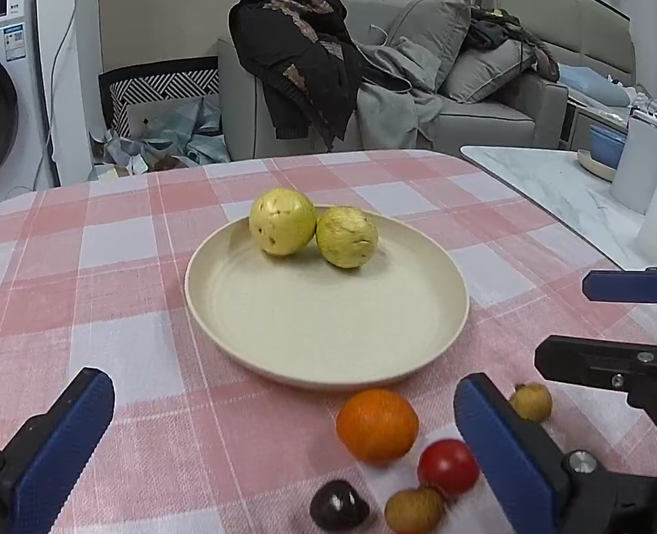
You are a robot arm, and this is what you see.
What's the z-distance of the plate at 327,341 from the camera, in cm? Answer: 26.0
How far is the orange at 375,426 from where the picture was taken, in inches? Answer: 7.0
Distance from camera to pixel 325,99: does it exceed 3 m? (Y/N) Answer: N.
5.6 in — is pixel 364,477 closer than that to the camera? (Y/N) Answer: N.
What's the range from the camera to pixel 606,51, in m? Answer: 2.368
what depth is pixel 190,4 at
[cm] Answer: 146.0
